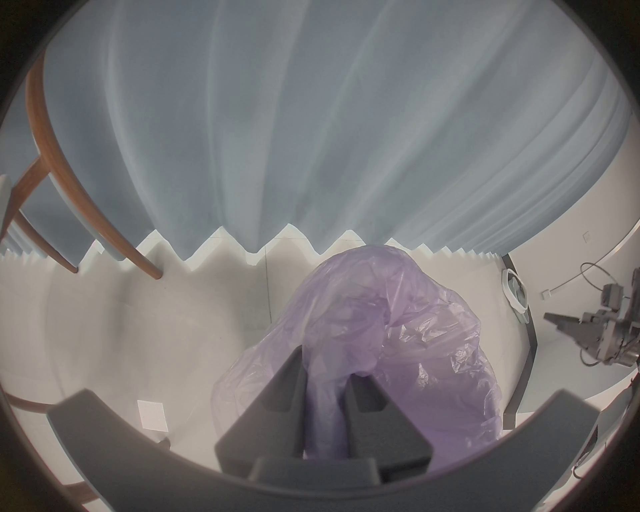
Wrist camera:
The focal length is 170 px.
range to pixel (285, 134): 212 mm
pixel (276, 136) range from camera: 201 mm
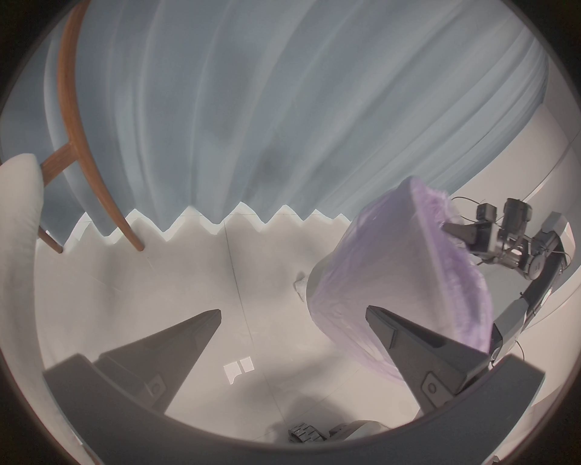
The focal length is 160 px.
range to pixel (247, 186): 554 mm
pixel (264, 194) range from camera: 546 mm
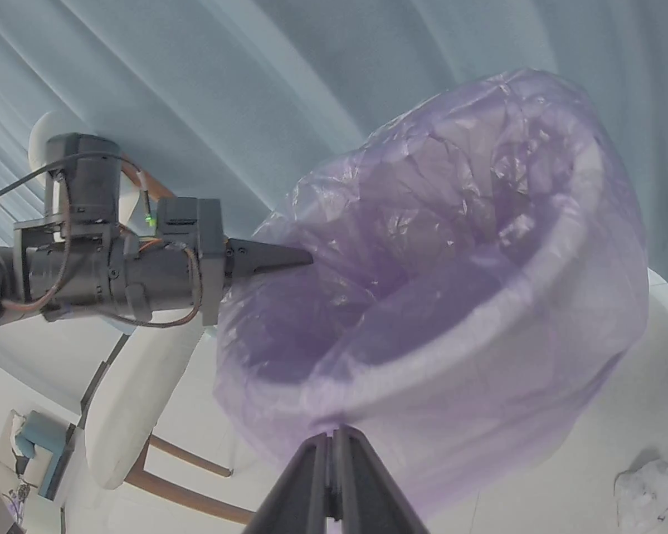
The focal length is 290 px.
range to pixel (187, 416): 1032 mm
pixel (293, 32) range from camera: 248 mm
